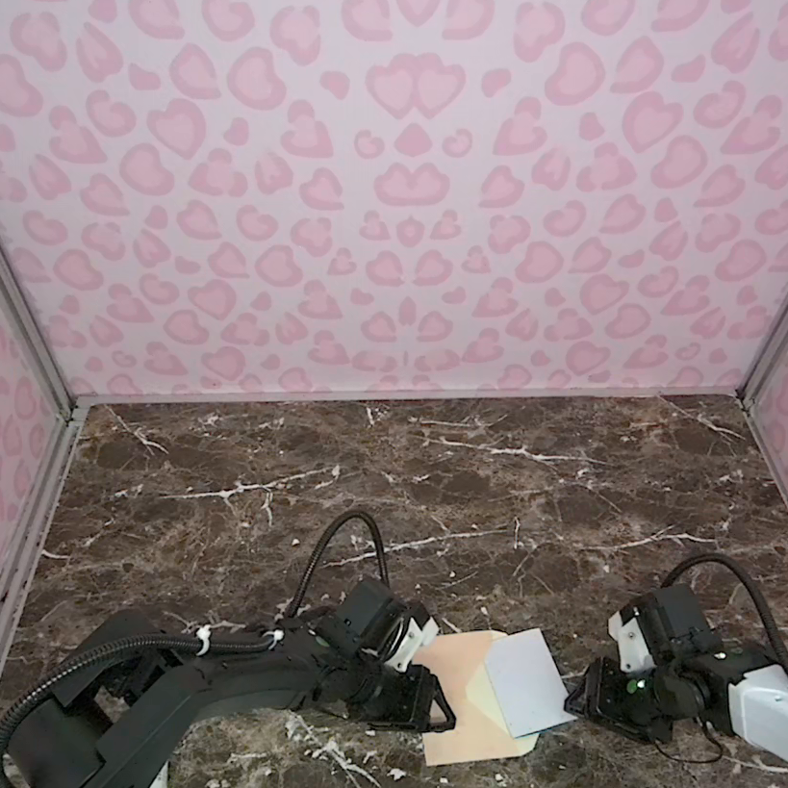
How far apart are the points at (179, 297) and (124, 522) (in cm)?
35.6
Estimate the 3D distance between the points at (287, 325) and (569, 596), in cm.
59.8
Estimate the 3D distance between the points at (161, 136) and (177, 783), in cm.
80.4
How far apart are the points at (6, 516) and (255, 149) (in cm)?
66.1
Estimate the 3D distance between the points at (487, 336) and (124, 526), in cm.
64.2
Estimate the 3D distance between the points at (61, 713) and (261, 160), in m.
0.75
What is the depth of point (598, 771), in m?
0.84
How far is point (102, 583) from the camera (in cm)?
101.0
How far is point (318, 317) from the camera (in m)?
1.14
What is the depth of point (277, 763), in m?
0.85
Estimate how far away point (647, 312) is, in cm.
114.8
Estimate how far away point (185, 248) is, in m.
1.05
